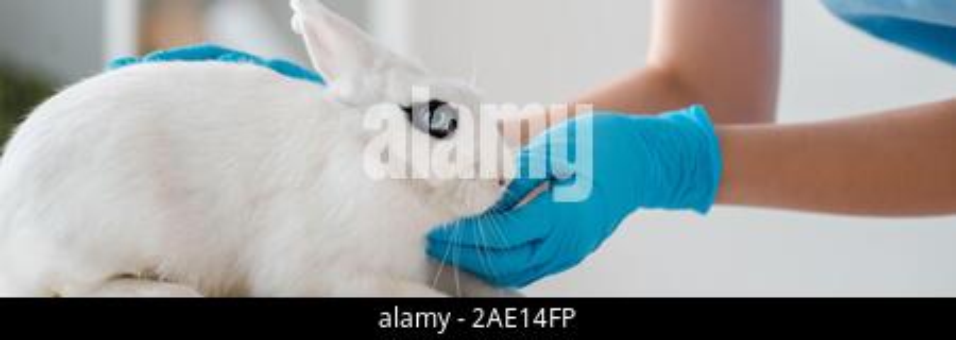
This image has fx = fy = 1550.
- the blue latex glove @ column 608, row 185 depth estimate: 96.8 cm
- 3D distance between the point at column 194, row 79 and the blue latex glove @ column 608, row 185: 26.5 cm
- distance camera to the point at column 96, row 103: 86.6 cm
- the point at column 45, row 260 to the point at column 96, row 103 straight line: 9.2 cm
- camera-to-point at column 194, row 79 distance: 88.3 cm
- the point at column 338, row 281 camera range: 85.2 cm
